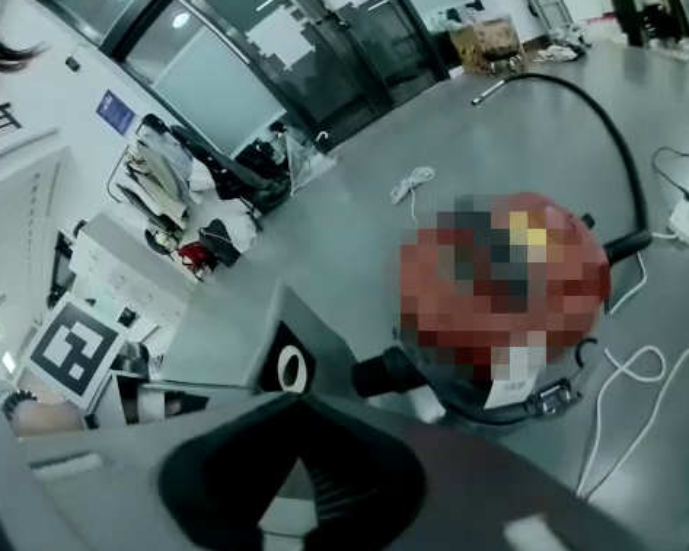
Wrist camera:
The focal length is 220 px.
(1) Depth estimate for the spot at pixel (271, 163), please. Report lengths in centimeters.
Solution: About 249 centimeters.
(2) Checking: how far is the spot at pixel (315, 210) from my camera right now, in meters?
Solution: About 1.58 meters.
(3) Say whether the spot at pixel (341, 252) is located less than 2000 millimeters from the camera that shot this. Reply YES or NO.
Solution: YES.
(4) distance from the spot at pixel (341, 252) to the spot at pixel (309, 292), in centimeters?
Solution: About 25 centimeters.
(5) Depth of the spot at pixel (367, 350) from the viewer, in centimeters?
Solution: About 72 centimeters.
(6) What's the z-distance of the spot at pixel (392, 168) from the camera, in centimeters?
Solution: About 134 centimeters.
